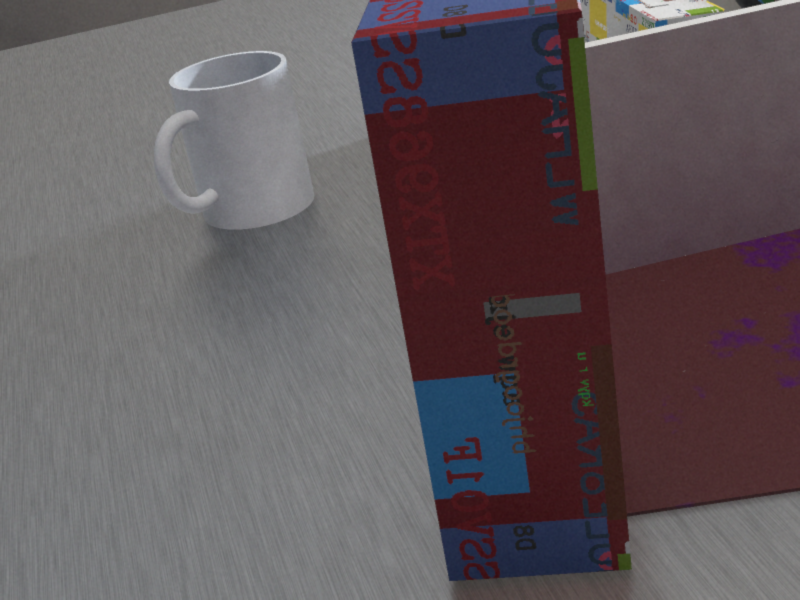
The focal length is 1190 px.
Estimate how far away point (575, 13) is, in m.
0.324
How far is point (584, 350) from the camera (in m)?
0.374
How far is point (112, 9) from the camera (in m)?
3.820
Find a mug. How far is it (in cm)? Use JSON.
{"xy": [237, 141], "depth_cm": 71.7}
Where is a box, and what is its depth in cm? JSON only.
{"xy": [499, 276], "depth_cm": 36.4}
